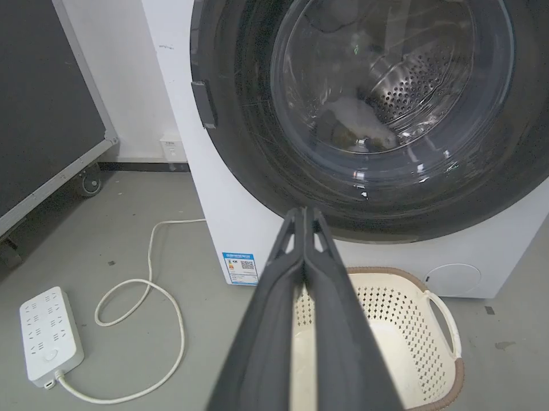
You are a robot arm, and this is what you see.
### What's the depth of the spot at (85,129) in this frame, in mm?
1022 mm

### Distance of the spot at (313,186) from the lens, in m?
0.434 m

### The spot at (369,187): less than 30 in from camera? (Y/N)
Y

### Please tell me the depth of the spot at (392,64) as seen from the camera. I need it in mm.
363 mm

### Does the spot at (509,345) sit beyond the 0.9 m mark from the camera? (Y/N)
N

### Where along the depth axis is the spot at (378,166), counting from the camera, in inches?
17.2 in

